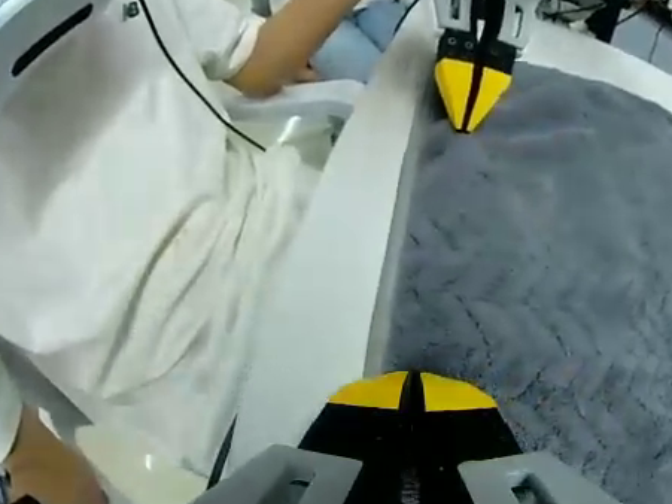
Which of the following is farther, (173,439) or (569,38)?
(569,38)

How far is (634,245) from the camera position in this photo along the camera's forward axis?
0.130 m

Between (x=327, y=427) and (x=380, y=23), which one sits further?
(x=380, y=23)

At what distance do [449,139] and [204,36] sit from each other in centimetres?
31.0

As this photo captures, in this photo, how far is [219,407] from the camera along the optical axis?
198mm

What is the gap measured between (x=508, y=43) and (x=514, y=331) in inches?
7.29

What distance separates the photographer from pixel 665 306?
0.106 metres

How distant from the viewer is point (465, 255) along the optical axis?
145 millimetres

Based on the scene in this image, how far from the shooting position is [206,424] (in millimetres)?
194

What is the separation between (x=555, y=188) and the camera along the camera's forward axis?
159 mm

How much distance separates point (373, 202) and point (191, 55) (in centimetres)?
28.5

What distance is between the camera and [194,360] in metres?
0.210

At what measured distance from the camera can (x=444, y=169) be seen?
6.97 inches

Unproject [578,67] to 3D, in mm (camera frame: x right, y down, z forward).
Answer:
(288, -230, 253)

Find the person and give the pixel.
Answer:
(131, 172)

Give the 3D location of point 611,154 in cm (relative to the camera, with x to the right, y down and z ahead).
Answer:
(21.4, -7.6, 16.9)

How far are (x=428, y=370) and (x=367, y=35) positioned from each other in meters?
0.782

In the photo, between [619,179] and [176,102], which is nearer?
[619,179]
